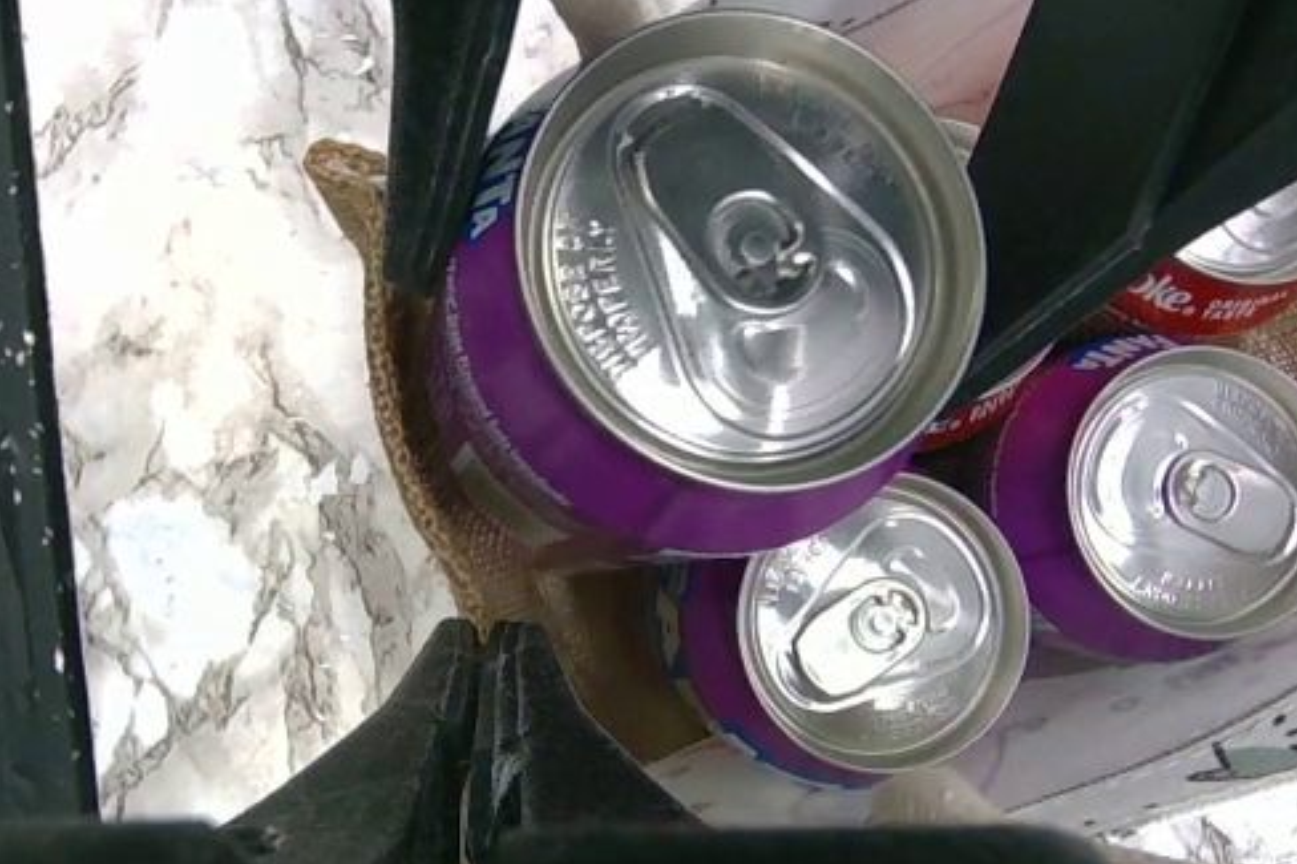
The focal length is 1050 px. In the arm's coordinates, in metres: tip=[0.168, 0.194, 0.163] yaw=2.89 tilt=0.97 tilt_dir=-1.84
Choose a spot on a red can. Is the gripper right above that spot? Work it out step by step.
Red can: at (1237, 288)
Where the gripper would land: (487, 619)
Offset right in the image ~ 0.142 m
Offset up in the image ~ 0.063 m
Image right, in the arm's axes = (cos(yaw), sin(yaw)) = (cos(2.89), sin(2.89)) = (-0.969, 0.249)
Image up, in the arm's axes = (-sin(yaw), cos(yaw)) = (-0.249, -0.969)
Move = offset right * image right + offset up * image up = 0.142 * (-0.969, 0.249) + 0.063 * (-0.249, -0.969) = (-0.153, -0.026) m
Goal = tip + move = (0.168, 0.194) + (-0.153, -0.026) = (0.015, 0.168) m
Distance to move = sqrt((-0.153)**2 + (-0.026)**2) = 0.155 m
Lined up (within 0.02 m)? 0.155 >= 0.02, so no
